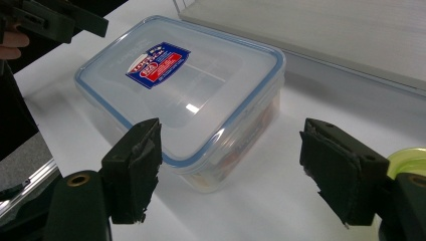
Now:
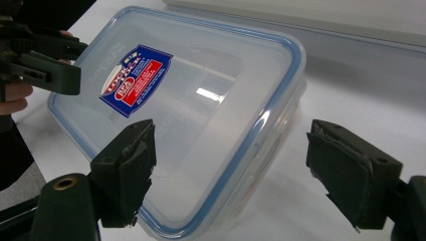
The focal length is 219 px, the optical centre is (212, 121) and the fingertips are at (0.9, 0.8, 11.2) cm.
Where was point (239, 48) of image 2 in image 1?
[240, 51]
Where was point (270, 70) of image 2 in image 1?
[260, 68]
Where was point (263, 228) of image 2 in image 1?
[242, 194]
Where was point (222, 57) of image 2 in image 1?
[226, 56]
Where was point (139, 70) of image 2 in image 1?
[162, 59]
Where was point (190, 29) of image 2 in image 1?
[205, 35]
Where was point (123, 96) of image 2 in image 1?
[147, 75]
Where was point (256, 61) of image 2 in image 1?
[250, 61]
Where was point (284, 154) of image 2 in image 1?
[264, 140]
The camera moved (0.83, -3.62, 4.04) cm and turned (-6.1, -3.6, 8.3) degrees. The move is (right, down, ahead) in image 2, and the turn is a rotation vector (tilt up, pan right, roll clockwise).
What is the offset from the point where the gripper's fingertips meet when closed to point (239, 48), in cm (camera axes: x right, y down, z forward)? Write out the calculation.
Same point in image 1: (240, 51)
Lens distortion: small
Corrected for the turn = (240, 51) rotated by (6.1, 3.6, -8.3) degrees = (243, 19)
Disparity in y = 19 − 48 = -29 px
Pixels from centre = 19 − 121 = -102 px
Depth = (focal length × move down − pixels from centre × move ahead) / disparity = (219 × (-3.62) − (-102) × 4.04) / (-29) = (-792.78 − (-412.08)) / (-29) = -380.7 / (-29) = 13.1 cm
Right of the camera = (x − centre x) × depth / focal length = (239 − 212) × 13.1 / 219 = 1.6 cm
Down from the camera = (y − centre y) × depth / focal length = (48 − 121) × 13.1 / 219 = -4.4 cm
From the fingertips = (right, down, depth) − fingertips = (1.6, -4.4, 13.1) − (0.9, 0.8, 11.2) = (0.7, -5.2, 1.9) cm
Between the fingers? no
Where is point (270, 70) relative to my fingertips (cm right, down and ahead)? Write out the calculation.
Same point in image 1: (260, 68)
Lens distortion: small
Corrected for the turn = (260, 68) rotated by (6.1, 3.6, -8.3) degrees = (266, 34)
Disparity in y = 34 − 70 = -36 px
Pixels from centre = 34 − 121 = -87 px
Depth = (focal length × move down − pixels from centre × move ahead) / disparity = (219 × (-3.62) − (-87) × 4.04) / (-36) = (-792.78 − (-351.48)) / (-36) = -441.3 / (-36) = 12.3 cm
Right of the camera = (x − centre x) × depth / focal length = (270 − 212) × 12.3 / 219 = 3.3 cm
Down from the camera = (y − centre y) × depth / focal length = (70 − 121) × 12.3 / 219 = -2.9 cm
From the fingertips = (right, down, depth) − fingertips = (3.3, -2.9, 12.3) − (0.9, 0.8, 11.2) = (2.4, -3.7, 1.1) cm
Between the fingers? no
